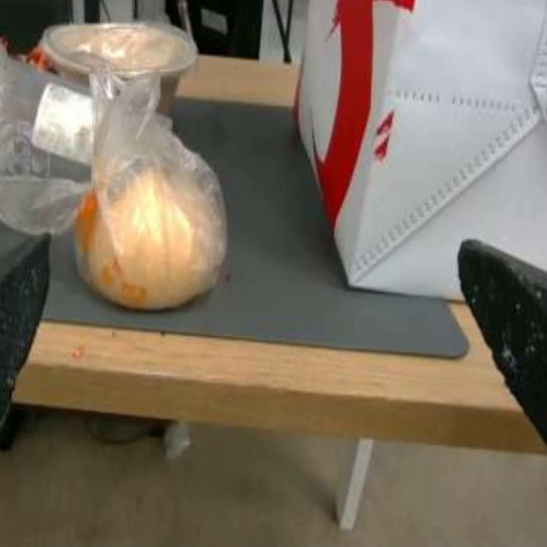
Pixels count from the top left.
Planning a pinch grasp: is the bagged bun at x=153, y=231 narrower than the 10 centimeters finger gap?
yes
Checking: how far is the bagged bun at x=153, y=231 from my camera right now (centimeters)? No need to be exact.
27 centimeters
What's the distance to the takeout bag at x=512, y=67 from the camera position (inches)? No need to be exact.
10 inches
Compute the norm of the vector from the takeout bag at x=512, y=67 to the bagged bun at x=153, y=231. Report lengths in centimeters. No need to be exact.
21 centimeters
